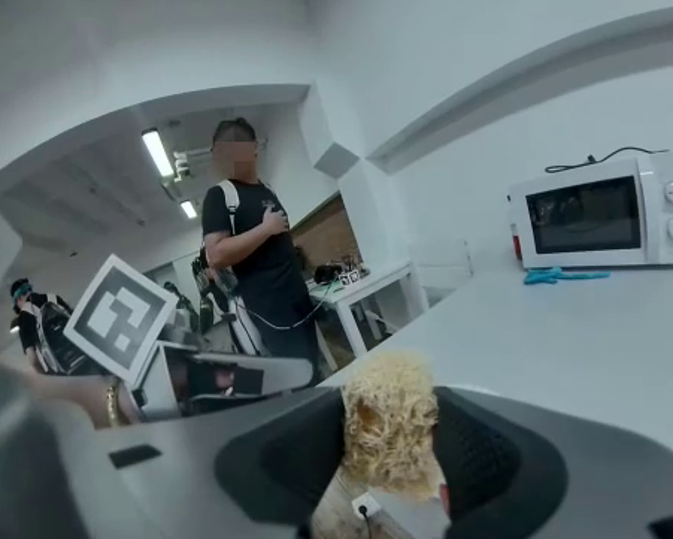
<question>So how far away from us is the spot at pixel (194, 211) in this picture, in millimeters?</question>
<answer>I'd say 4962 mm.</answer>
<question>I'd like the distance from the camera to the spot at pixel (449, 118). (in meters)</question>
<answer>About 0.942 m.</answer>
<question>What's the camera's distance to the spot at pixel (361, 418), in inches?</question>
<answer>Roughly 3.5 in from the viewpoint.</answer>
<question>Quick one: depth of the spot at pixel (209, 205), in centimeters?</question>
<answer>Approximately 91.4 cm.</answer>
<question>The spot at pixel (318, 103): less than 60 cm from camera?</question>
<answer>no</answer>
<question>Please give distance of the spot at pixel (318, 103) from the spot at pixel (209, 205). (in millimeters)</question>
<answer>Around 1037 mm.</answer>
